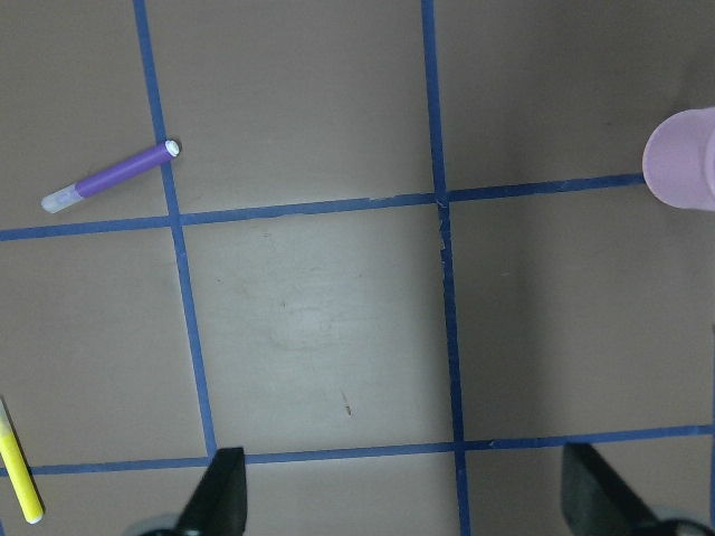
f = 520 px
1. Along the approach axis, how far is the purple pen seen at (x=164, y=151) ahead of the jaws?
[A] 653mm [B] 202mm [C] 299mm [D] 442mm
C
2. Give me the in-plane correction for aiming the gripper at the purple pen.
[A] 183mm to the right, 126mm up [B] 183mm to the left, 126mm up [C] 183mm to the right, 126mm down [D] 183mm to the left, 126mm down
B
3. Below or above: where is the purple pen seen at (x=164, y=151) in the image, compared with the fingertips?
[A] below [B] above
B
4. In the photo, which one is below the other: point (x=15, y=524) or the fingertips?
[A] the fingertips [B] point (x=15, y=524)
B
